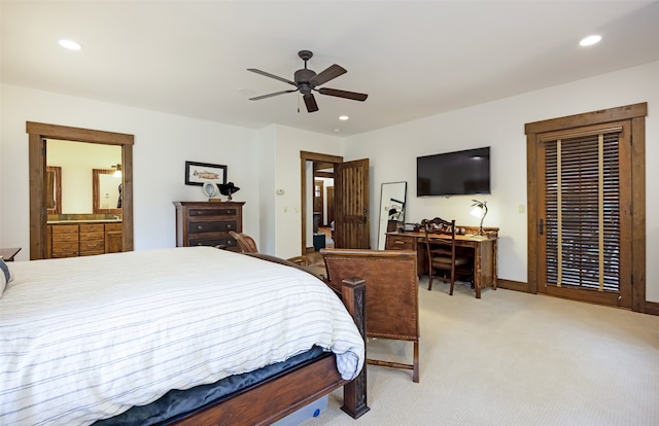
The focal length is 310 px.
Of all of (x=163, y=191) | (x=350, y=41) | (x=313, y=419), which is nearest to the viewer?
(x=313, y=419)

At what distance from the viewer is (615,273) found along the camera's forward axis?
3436mm

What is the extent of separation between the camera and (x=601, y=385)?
1.96 meters

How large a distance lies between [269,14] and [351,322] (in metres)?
2.26

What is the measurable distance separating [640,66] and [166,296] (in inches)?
190

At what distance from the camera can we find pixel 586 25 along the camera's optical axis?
8.20ft

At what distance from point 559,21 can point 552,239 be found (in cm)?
255

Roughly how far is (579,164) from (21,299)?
16.2 feet

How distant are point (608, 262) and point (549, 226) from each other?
0.68 meters

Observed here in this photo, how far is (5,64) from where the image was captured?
304cm

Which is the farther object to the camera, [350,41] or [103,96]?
[103,96]

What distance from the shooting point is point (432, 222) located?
4477 millimetres

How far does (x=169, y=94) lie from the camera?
3.89m

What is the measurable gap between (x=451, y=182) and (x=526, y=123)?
1205 millimetres

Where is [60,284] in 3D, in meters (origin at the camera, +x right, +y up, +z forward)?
(-1.22, -0.32, 1.40)

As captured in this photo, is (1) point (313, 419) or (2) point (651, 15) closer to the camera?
(1) point (313, 419)

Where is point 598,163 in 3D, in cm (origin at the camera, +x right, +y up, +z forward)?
(310, 58, 354)

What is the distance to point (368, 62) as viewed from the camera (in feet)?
10.1

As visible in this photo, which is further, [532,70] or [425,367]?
[532,70]

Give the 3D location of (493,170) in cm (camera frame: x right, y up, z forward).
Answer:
(233, 61, 437)

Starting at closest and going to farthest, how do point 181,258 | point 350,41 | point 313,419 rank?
point 313,419, point 181,258, point 350,41

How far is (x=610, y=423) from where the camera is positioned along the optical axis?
5.33 feet

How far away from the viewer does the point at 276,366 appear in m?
1.43
